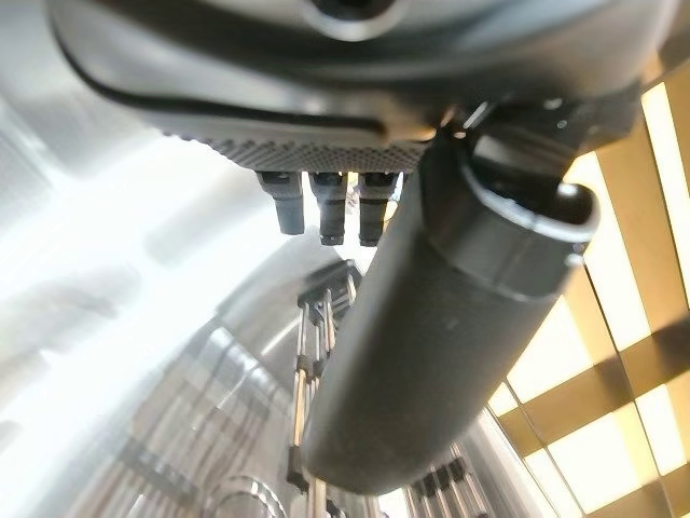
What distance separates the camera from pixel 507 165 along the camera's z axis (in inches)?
2.13

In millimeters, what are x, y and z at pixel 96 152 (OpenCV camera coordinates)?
(-275, -127, 341)

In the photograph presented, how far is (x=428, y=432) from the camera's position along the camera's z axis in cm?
6.6

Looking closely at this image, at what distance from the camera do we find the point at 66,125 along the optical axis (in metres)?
0.330

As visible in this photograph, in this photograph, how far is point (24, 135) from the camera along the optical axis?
332 millimetres

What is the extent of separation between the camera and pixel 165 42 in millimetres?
44

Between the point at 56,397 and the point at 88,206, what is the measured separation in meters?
0.204

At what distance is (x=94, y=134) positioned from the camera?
1.093 feet

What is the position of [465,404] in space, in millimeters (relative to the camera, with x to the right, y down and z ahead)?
(21, 25, 64)

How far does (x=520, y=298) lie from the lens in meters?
0.054

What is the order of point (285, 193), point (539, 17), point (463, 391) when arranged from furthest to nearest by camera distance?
point (285, 193) > point (463, 391) > point (539, 17)

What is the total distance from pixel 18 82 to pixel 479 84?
1.533 ft

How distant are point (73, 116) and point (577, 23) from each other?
0.442 m

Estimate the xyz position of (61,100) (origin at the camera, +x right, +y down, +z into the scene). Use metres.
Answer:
(-0.293, -0.171, 0.319)

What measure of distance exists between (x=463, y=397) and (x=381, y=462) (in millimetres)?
24

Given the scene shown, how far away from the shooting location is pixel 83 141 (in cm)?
33.7

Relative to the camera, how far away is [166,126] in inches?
2.39

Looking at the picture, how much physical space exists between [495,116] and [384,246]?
0.028 metres

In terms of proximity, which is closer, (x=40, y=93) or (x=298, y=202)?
(x=298, y=202)

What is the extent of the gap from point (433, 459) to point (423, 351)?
0.097 feet

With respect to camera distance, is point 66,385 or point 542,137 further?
point 66,385

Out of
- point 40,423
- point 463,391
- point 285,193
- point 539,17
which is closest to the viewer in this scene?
point 539,17

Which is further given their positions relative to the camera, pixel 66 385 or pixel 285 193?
pixel 66 385
